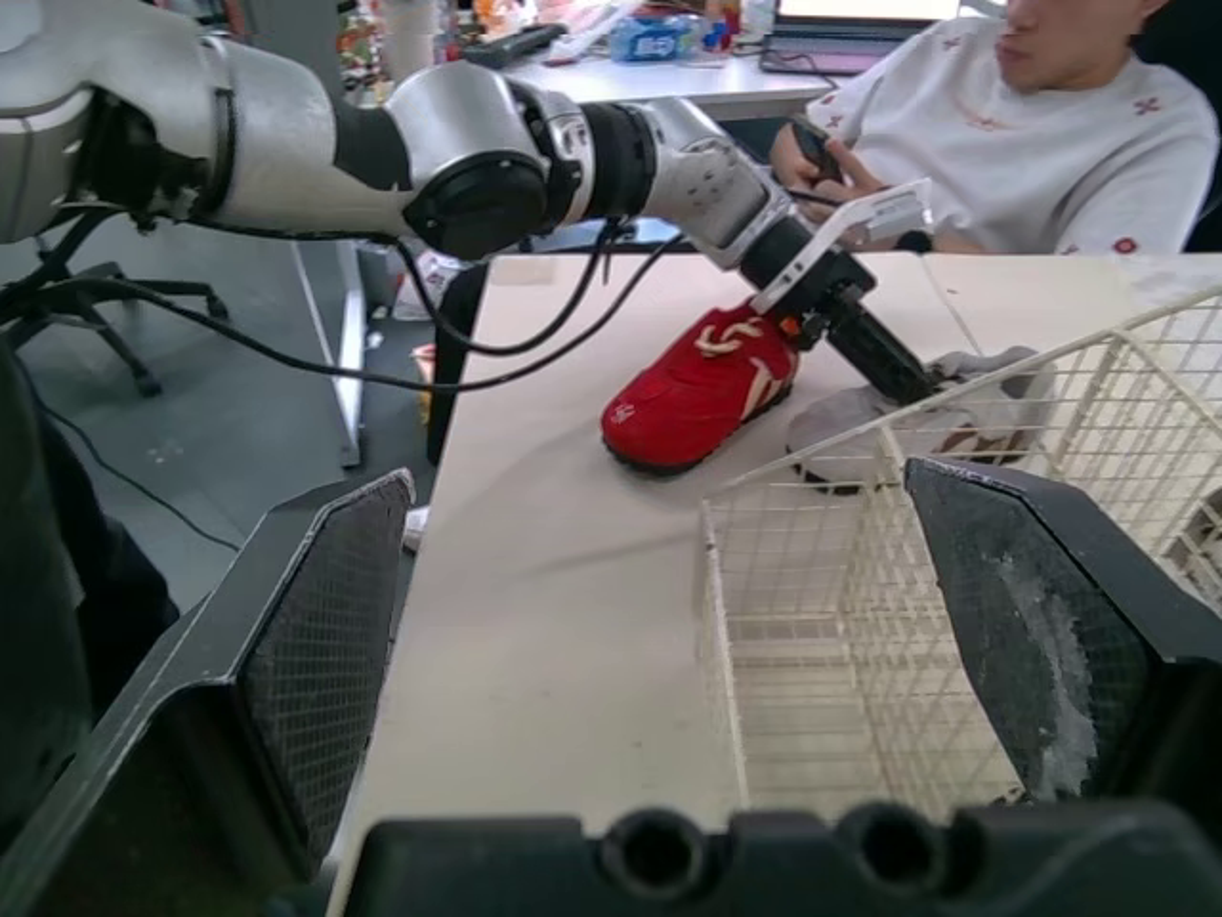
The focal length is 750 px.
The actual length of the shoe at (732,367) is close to 0.13 m.
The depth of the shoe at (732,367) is 0.46 m.
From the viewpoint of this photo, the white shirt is 0.82 m away.
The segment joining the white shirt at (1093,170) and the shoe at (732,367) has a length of 0.64 m.
